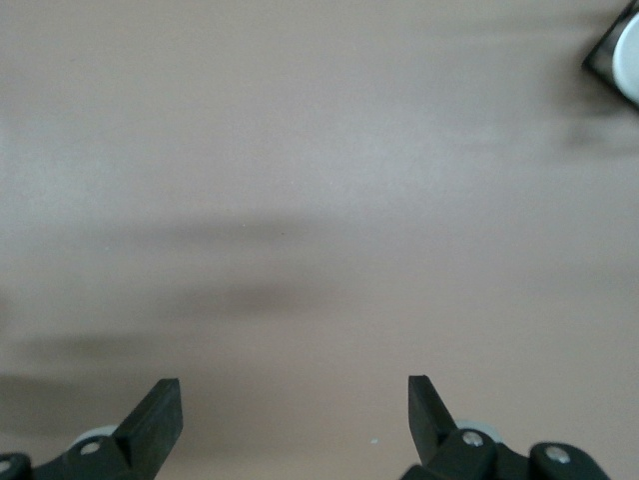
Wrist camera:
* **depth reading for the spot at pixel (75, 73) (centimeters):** 46.8
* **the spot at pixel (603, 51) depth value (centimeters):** 44.7
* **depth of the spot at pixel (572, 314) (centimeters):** 50.7
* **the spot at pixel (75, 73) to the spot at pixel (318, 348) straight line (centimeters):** 46.0
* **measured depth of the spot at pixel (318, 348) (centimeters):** 51.6
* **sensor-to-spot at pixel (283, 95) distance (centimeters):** 47.0
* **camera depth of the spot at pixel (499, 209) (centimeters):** 48.8
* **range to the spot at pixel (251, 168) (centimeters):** 48.3
